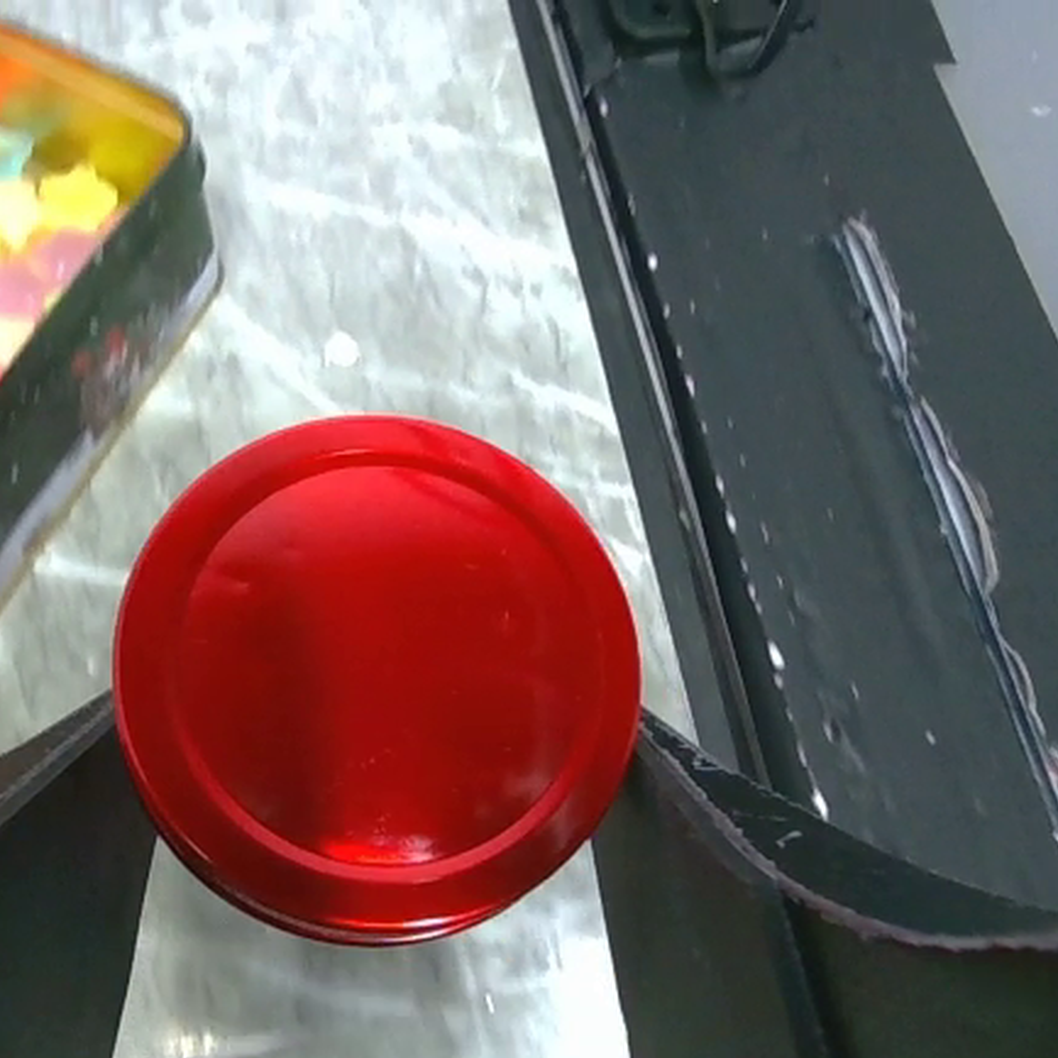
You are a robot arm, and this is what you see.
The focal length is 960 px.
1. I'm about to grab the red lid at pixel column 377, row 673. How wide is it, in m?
0.062 metres.
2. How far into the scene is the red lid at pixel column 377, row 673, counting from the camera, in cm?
11.2 centimetres.
